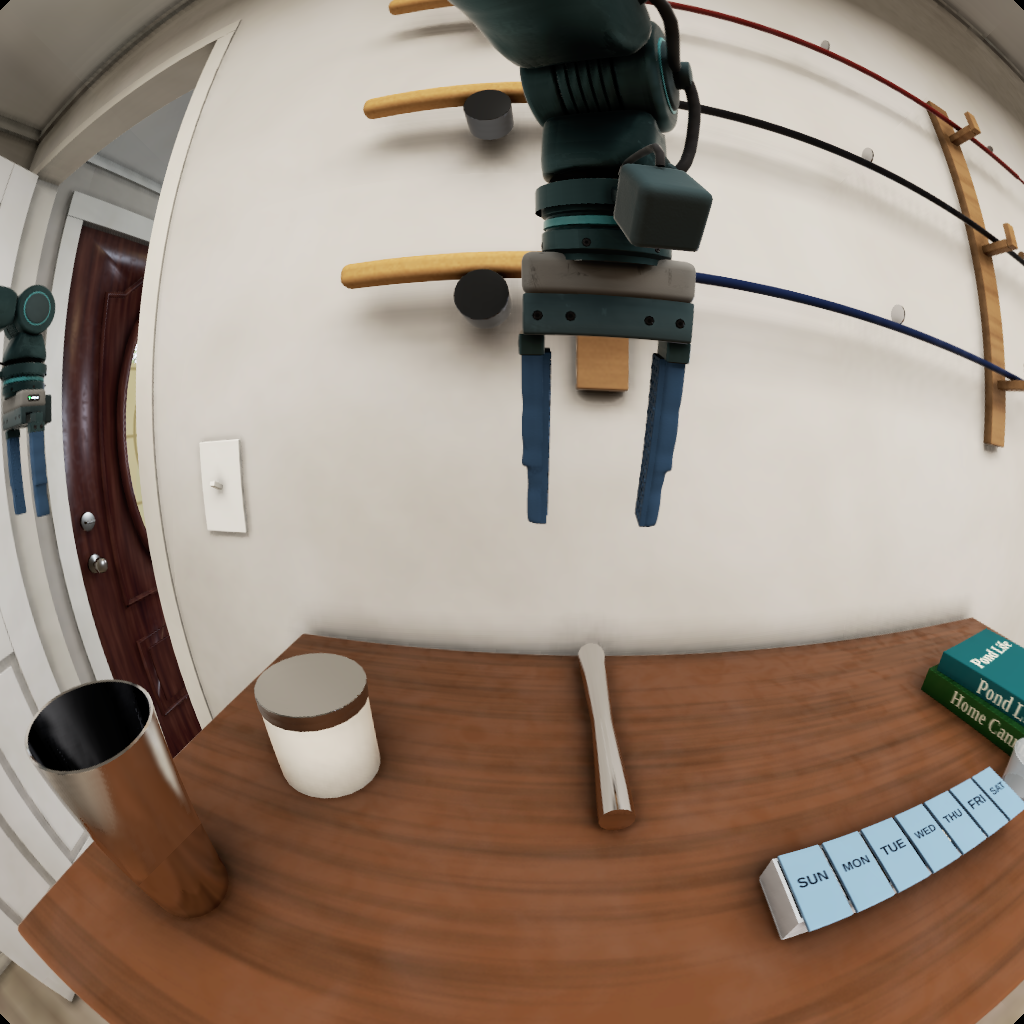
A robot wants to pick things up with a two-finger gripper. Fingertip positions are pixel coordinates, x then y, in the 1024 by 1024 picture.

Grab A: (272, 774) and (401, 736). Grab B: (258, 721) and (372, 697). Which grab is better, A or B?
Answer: B

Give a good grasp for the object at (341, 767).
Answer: [[259, 726], [376, 704]]

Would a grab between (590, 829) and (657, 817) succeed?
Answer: No

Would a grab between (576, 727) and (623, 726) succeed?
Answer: Yes

